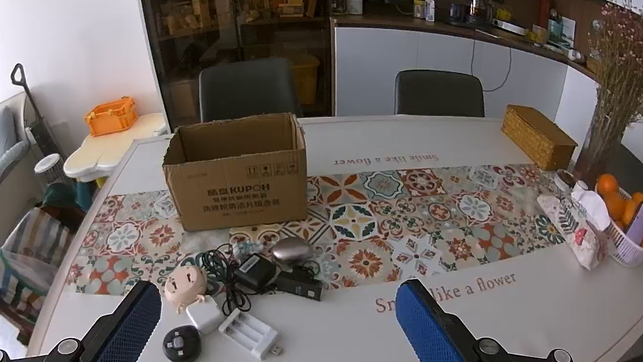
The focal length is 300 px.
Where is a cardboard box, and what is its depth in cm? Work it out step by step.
Position in the image: (239, 172)
Edge pixels: (165, 180), (305, 164)
Size in the image = √((305 − 165)² + (180 − 164)²) = 141 px
Real size ≈ 22.7 cm
Depth = focal length × real size ÷ size in the image = 300 × 22.7 ÷ 141 = 48.3 cm
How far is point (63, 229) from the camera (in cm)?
60.5
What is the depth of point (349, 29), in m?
1.084
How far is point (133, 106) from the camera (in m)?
1.627
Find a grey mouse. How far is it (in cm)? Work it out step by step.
Position in the image: (291, 250)
Edge pixels: (271, 251), (311, 248)
Size in the image = √((311 − 271)² + (251 − 248)²) = 40 px
Real size ≈ 6.3 cm
Depth = focal length × real size ÷ size in the image = 300 × 6.3 ÷ 40 = 47.2 cm
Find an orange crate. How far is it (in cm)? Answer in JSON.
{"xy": [109, 117], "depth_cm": 150.5}
